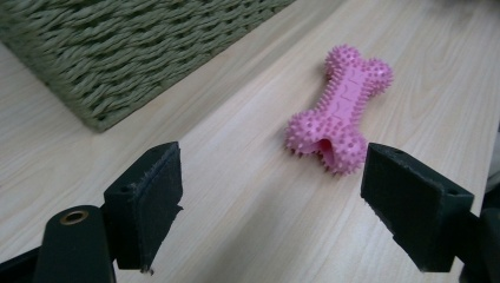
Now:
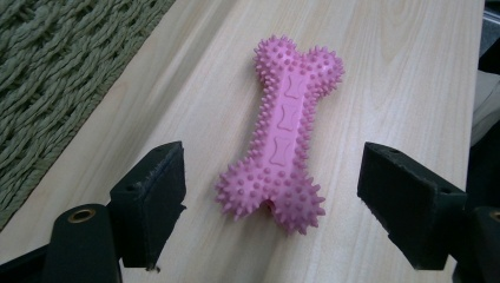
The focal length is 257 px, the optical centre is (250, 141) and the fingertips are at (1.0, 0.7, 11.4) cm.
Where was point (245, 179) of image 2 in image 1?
[314, 119]
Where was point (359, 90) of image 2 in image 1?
[400, 103]
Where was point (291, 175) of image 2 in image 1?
[347, 126]
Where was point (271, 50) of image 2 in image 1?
[342, 51]
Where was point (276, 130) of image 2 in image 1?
[339, 98]
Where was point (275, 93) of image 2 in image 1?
[341, 77]
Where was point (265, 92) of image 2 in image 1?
[333, 77]
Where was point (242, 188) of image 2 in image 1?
[311, 123]
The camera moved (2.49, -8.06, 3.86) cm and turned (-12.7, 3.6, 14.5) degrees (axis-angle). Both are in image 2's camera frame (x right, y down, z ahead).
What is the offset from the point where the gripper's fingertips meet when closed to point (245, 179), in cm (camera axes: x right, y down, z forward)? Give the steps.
Match in image 1: (314, 119)
Lens distortion: small
With the camera's turn undone = (314, 119) rotated by (12.7, -3.6, -14.5) degrees = (285, 47)
Shift in y = 47 - 179 = -132 px
Pixels from centre = 47 - 141 = -94 px
Depth = (focal length * move down - pixels from centre * move ahead) / shift = (257 * (-8.06) - (-94) * 3.86) / (-132) = (-2071.42 - (-362.84)) / (-132) = -1708.58 / (-132) = 12.9 cm
Right of the camera = (x - centre x) * depth / focal length = (245 - 250) * 12.9 / 257 = -0.3 cm
Down from the camera = (y - centre y) * depth / focal length = (179 - 141) * 12.9 / 257 = 1.9 cm
From the fingertips = (right, down, depth) - fingertips = (-0.3, 1.9, 12.9) - (1.0, 0.7, 11.4) = (-1.3, 1.2, 1.5) cm
Between the fingers? maybe
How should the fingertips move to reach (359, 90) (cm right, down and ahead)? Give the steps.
Match in image 1: (400, 103)
Lens distortion: small
With the camera's turn undone = (400, 103) rotated by (12.7, -3.6, -14.5) degrees = (367, 8)
Shift in y = 8 - 90 = -82 px
Pixels from centre = 8 - 141 = -133 px
Depth = (focal length * move down - pixels from centre * move ahead) / shift = (257 * (-8.06) - (-133) * 3.86) / (-82) = (-2071.42 - (-513.38)) / (-82) = -1558.04 / (-82) = 19.0 cm
Right of the camera = (x - centre x) * depth / focal length = (359 - 250) * 19.0 / 257 = 8.1 cm
Down from the camera = (y - centre y) * depth / focal length = (90 - 141) * 19.0 / 257 = -3.8 cm
From the fingertips = (right, down, depth) - fingertips = (8.1, -3.8, 19.0) - (1.0, 0.7, 11.4) = (7.1, -4.5, 7.6) cm
Between the fingers? no
